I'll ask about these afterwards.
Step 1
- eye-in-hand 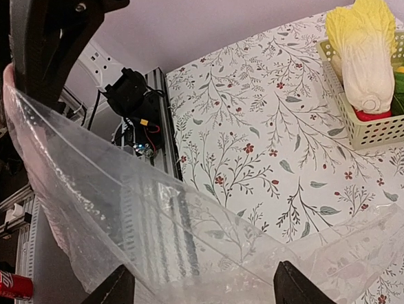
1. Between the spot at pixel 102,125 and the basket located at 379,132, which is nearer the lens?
basket located at 379,132
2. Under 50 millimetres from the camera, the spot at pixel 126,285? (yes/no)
no
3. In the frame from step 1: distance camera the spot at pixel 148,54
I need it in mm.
638
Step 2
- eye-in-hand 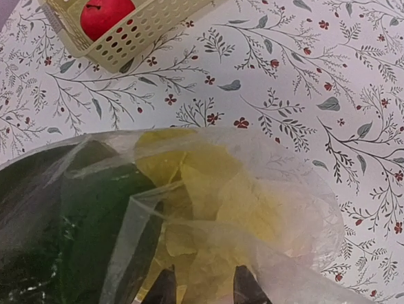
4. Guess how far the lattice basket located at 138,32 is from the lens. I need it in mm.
256
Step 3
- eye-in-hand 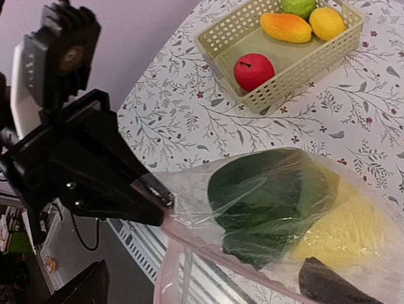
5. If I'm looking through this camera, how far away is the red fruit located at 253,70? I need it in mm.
391
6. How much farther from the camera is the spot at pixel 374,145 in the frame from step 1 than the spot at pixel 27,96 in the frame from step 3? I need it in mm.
197
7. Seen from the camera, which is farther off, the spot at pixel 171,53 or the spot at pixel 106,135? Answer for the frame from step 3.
spot at pixel 171,53
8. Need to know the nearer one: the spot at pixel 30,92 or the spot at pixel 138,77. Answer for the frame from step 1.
spot at pixel 30,92
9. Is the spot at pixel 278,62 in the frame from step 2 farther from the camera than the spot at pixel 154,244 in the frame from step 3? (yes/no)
no
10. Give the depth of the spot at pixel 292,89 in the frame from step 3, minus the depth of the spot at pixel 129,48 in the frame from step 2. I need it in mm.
138
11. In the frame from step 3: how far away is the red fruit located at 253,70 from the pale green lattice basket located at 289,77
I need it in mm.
65
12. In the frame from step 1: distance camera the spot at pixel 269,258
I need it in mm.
297
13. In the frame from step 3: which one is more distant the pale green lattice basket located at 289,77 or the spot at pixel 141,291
spot at pixel 141,291
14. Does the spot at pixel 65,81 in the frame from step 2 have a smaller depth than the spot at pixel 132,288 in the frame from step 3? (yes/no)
yes
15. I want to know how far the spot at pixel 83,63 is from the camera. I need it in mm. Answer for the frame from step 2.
307
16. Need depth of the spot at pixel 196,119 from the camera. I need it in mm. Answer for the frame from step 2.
283
